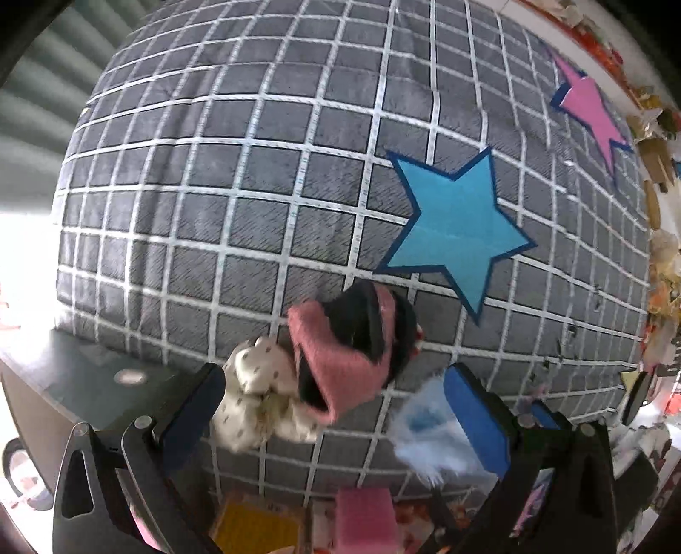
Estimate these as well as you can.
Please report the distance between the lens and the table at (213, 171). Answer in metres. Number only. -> 0.157
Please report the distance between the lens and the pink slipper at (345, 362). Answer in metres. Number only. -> 0.119
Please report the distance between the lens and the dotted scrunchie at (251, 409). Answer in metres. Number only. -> 0.128
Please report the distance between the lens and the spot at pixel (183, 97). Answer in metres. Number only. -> 0.146
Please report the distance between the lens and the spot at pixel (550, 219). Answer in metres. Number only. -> 0.165
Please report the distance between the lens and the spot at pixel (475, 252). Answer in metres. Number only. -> 0.168
